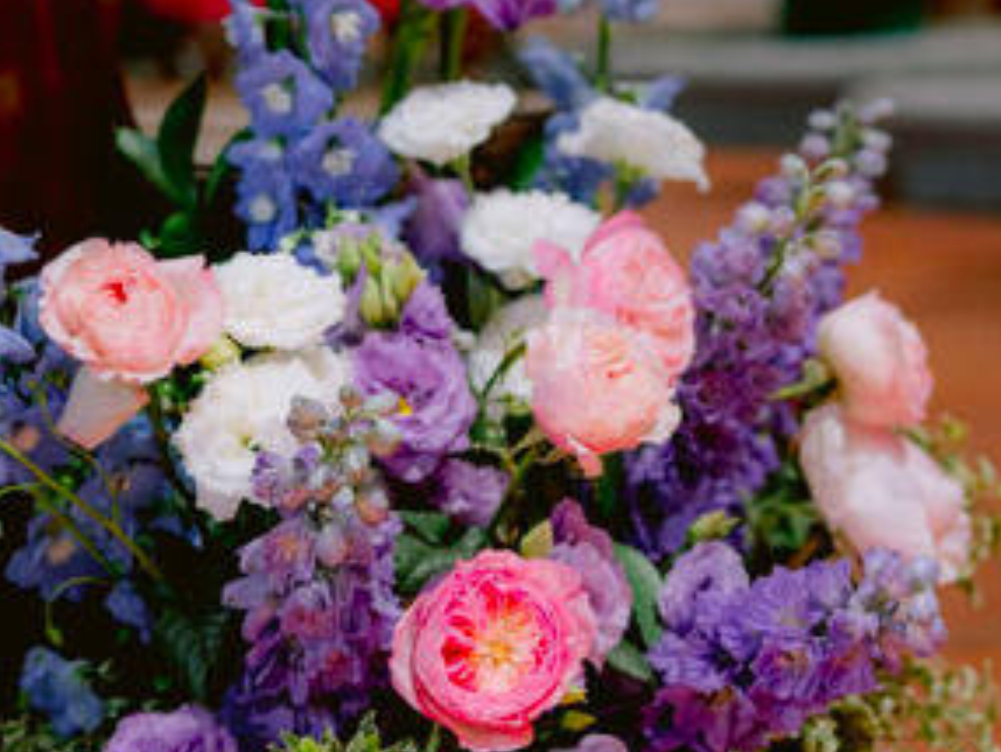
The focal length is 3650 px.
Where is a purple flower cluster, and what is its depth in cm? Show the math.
Position in the image: (757, 327)
Edges: (656, 554), (855, 110)
Size in the image = √((855 - 656)² + (554 - 110)²) = 487 px
Actual size ≈ 19.9 cm
Distance from the camera = focal length × actual size / size in the image = 3650 × 19.9 / 487 = 149.1 cm
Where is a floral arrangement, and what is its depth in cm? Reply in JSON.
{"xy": [407, 487], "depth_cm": 145.4}
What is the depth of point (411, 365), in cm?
141.5
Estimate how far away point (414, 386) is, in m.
1.415
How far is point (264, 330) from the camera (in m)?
1.403
